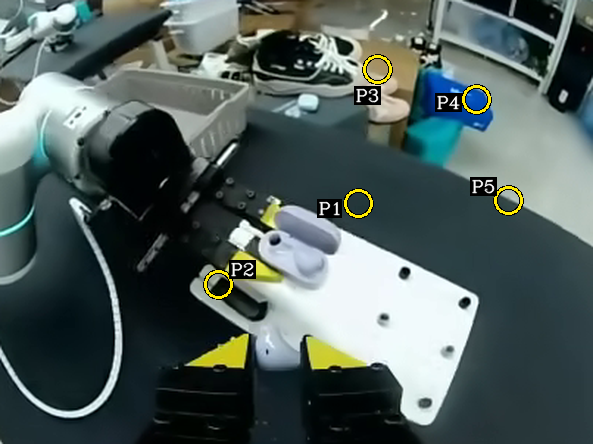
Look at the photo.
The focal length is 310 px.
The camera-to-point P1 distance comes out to 0.40 m.
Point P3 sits 1.06 m from the camera.
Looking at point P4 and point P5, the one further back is point P4.
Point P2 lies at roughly 0.31 m from the camera.
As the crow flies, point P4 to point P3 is 0.51 m.
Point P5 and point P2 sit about 0.43 m from each other.
